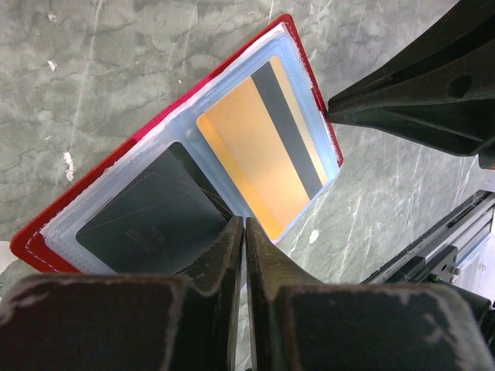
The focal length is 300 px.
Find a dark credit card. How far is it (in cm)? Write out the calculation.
Position in the image: (168, 216)
Endpoints: (111, 267), (207, 180)
Size in the image = sqrt((207 - 111)^2 + (267 - 180)^2) = 130 px
Real size: about 5.3 cm
Depth = focal length * real size / size in the image = 300 * 5.3 / 130 = 12.2 cm
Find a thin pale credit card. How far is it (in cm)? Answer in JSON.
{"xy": [255, 131], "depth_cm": 14.8}
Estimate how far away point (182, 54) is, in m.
0.129
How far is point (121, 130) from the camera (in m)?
0.120
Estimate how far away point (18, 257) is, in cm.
10.5
